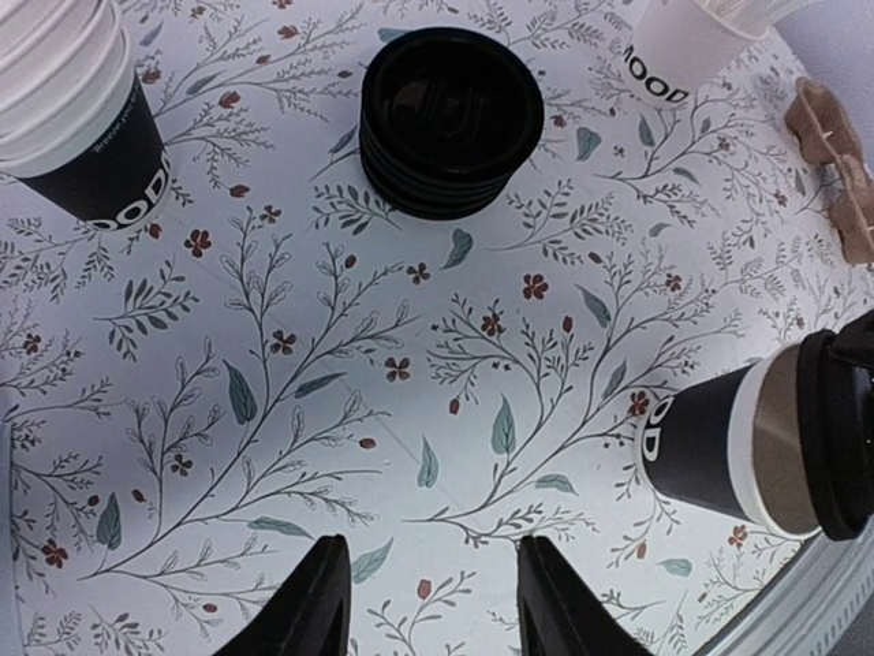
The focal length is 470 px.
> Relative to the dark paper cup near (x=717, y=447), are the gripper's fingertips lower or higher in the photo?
Lower.
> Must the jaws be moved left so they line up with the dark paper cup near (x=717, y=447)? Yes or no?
no
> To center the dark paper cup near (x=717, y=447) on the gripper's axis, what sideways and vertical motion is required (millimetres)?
Right: 121 millimetres, down: 34 millimetres.
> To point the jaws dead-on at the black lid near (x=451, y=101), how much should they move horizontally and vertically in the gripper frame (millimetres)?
Right: 8 millimetres, up: 94 millimetres.
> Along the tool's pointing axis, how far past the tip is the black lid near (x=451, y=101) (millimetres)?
Approximately 186 millimetres.
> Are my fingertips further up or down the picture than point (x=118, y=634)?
Up.
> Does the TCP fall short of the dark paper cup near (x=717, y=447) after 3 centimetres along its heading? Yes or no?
yes
